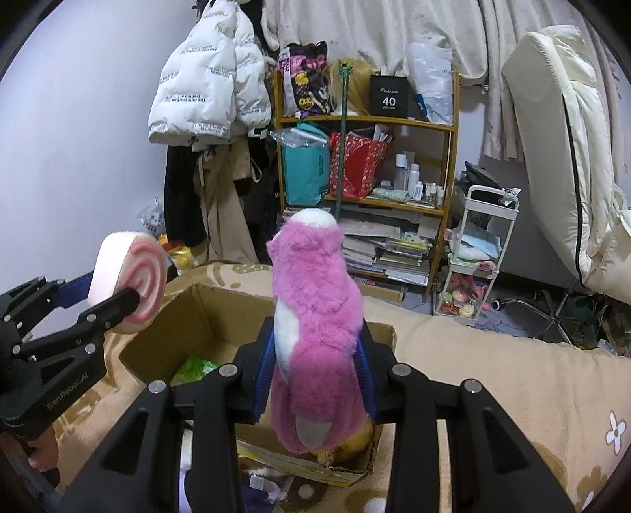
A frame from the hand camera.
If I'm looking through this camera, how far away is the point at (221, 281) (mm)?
500 mm

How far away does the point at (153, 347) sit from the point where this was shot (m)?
0.218 m

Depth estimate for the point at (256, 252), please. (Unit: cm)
116.1 cm

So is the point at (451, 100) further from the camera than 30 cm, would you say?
yep

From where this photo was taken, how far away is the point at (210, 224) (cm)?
102.6 cm

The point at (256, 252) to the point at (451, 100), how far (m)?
1.078 m

